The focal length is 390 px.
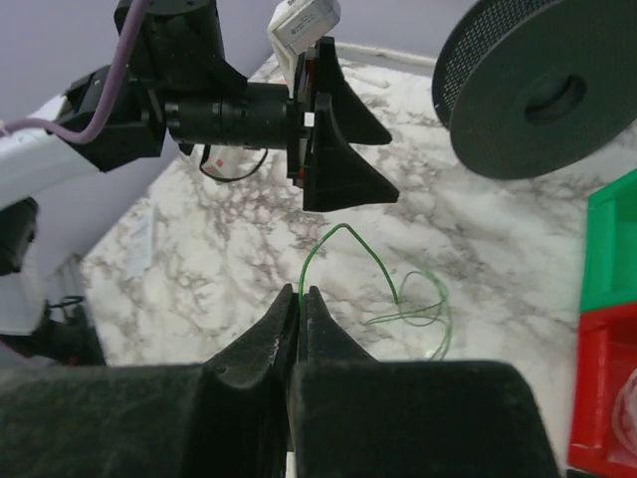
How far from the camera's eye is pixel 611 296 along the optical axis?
305 mm

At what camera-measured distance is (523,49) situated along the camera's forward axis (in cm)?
31.7

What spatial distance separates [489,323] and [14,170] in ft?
1.547

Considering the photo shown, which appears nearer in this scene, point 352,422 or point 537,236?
point 352,422

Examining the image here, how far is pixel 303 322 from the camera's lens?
0.340 feet

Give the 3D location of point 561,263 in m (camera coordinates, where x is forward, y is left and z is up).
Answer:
(0.388, -0.241, -0.022)

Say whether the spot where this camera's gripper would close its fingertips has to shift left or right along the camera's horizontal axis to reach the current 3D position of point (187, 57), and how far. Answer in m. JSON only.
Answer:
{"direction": "left", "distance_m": 0.092}

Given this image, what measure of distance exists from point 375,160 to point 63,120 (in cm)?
40.1

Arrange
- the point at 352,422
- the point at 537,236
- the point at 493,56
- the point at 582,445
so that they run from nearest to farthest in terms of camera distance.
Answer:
the point at 352,422
the point at 582,445
the point at 493,56
the point at 537,236

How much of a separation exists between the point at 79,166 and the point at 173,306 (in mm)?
355

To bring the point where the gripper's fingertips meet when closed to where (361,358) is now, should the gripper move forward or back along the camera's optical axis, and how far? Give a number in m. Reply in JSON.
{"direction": "back", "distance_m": 0.071}

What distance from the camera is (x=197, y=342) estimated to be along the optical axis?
22.90 inches

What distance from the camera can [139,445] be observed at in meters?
0.030

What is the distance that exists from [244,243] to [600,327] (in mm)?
487

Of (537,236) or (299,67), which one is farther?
(537,236)

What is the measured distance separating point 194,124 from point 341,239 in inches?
10.79

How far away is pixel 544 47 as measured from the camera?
0.317 meters

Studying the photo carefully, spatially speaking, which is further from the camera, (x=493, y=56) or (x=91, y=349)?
(x=91, y=349)

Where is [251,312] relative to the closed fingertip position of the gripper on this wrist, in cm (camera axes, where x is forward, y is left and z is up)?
(41.0, 9.5, -8.1)

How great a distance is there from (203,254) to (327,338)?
62.4cm

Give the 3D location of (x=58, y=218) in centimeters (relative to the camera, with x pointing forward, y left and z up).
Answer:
(87.4, 59.6, 5.3)

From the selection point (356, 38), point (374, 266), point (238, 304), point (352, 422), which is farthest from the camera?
point (356, 38)

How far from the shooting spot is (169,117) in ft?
1.048

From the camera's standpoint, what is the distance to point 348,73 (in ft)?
2.418

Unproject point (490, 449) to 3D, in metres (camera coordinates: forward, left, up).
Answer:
(0.029, -0.013, -0.016)

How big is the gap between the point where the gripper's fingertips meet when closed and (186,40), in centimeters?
22.0

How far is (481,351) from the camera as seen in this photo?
1.263ft
